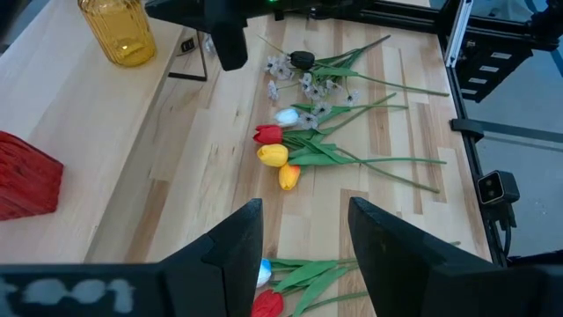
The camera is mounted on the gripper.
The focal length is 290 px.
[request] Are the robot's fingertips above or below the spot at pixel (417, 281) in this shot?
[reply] above
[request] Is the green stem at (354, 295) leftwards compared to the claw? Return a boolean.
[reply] false
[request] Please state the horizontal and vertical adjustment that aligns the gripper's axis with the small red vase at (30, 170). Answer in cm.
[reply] left 22.4, down 3.3
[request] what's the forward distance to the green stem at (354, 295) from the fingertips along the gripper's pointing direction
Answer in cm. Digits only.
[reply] 20.2
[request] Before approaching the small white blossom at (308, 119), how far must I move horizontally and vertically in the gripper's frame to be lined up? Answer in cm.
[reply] right 3.1, down 4.4
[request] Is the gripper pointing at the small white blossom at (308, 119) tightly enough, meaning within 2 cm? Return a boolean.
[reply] false
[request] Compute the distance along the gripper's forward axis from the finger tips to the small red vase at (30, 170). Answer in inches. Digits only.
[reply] 4.9
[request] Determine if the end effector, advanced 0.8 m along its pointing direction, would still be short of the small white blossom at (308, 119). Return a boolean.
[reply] false
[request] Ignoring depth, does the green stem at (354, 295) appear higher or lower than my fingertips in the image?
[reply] lower
